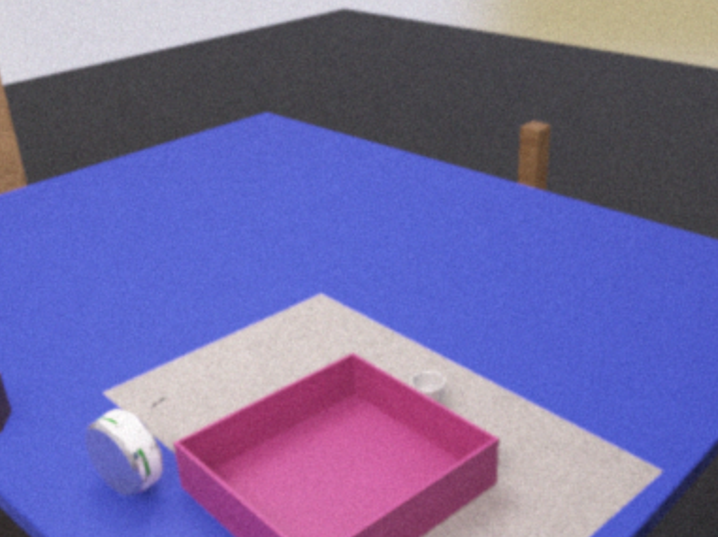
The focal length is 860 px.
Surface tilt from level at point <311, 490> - 0 deg
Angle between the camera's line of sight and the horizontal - 27 deg
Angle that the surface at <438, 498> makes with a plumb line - 0 deg
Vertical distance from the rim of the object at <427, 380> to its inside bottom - 20 mm
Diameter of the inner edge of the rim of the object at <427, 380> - 38 mm
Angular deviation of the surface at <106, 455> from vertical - 0 deg
